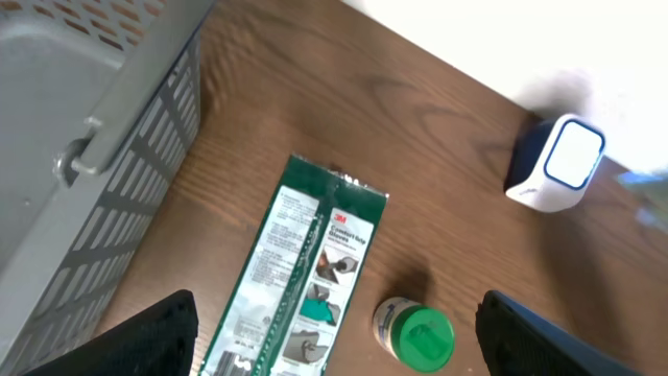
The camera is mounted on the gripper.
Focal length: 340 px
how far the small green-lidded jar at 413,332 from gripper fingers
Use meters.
0.300 m
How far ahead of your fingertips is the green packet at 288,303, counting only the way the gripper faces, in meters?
0.225 m
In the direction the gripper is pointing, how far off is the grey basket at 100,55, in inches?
12.9 in
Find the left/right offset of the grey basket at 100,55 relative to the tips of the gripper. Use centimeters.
26.2 cm to the left
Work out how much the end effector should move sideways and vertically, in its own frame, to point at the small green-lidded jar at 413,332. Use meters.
0.082 m to the right, 0.222 m down
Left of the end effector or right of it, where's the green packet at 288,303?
left
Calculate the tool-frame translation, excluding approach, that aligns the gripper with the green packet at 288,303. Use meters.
0.056 m to the left, 0.222 m down
